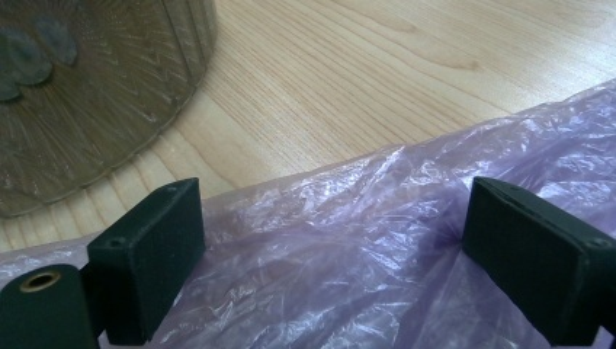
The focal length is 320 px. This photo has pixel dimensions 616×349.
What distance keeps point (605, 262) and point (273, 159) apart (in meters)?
0.090

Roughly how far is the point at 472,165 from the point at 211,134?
0.096m

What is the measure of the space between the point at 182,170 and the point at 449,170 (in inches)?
3.75

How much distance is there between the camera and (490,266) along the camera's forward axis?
3.04 inches

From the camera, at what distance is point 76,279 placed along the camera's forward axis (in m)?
0.053

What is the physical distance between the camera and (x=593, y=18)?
152 mm

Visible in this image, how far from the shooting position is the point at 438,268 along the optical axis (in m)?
0.092

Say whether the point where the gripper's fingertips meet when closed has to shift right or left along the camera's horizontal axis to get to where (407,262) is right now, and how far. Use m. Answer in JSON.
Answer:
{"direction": "right", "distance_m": 0.021}

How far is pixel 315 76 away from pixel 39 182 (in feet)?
0.345

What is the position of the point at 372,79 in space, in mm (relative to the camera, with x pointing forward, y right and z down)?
(133, 28, -40)

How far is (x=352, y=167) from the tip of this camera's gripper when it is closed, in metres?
0.011

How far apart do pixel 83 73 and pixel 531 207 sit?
12.0 centimetres

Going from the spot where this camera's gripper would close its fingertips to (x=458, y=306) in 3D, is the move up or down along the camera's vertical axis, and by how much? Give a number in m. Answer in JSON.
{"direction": "down", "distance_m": 0.030}

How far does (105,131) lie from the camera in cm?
10.5

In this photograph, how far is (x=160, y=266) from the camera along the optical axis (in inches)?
2.60

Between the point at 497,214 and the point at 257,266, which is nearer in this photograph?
the point at 497,214

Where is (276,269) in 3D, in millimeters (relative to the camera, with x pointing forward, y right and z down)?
(93, -9, 28)

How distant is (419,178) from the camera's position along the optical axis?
110mm

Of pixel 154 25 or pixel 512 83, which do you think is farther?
pixel 512 83

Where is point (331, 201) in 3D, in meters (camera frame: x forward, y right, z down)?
(0.107, 0.008, 0.009)

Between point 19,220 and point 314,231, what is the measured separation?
98 mm

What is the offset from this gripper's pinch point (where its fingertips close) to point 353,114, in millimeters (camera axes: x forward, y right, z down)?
(12, 10, -30)

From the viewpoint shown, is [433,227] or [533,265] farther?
[433,227]

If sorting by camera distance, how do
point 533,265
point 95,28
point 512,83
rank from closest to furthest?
point 533,265, point 95,28, point 512,83

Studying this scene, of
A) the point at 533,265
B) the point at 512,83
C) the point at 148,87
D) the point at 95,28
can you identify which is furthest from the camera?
the point at 512,83

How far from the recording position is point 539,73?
134mm

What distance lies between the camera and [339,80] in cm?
13.3
